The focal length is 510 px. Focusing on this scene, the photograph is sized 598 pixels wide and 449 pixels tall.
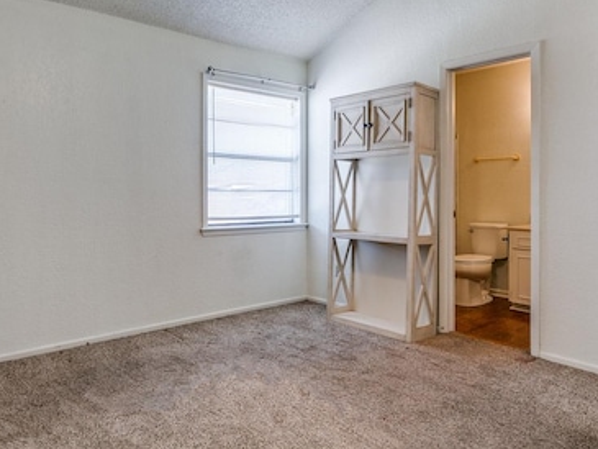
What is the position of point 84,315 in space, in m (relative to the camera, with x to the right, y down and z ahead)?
(-1.53, 0.64, 3.64)

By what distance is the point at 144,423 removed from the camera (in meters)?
2.46

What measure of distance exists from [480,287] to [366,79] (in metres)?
2.31

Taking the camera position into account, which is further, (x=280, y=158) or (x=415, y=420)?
(x=280, y=158)

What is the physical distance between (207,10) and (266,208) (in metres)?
1.83

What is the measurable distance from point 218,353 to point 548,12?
123 inches

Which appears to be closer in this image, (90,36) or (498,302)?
(90,36)

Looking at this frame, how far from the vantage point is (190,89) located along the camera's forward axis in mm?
4123

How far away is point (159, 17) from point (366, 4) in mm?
1756

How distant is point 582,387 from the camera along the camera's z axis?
9.87ft

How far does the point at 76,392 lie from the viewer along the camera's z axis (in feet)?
9.21

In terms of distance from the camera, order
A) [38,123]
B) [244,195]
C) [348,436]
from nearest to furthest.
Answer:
[348,436]
[38,123]
[244,195]

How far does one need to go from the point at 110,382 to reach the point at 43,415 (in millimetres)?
468

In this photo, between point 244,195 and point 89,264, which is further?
point 244,195

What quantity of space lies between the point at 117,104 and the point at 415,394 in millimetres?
2786

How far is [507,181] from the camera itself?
17.6 ft

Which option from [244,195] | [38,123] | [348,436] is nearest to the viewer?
[348,436]

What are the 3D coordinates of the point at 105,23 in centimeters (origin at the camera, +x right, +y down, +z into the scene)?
(-142, -147, 360)

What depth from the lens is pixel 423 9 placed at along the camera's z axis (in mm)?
3959

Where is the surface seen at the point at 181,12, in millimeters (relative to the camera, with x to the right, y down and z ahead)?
(-906, -1627, 3778)

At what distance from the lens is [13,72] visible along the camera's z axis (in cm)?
320

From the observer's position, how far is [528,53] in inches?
135

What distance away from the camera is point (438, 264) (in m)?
4.04
